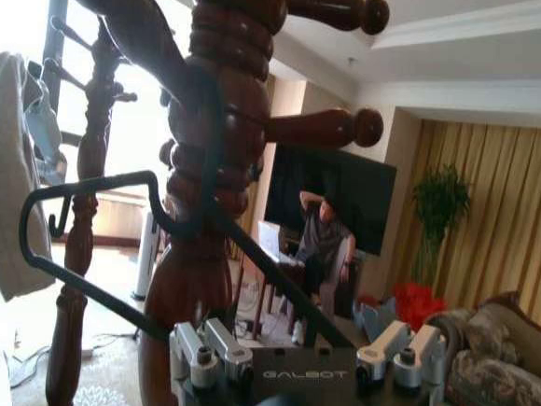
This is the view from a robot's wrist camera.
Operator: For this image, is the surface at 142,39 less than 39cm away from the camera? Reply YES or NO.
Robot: YES
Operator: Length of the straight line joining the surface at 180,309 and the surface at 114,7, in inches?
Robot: 7.0in
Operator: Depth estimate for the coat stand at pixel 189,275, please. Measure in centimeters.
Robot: 26.6cm
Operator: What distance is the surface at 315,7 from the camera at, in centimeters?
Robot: 30.6cm
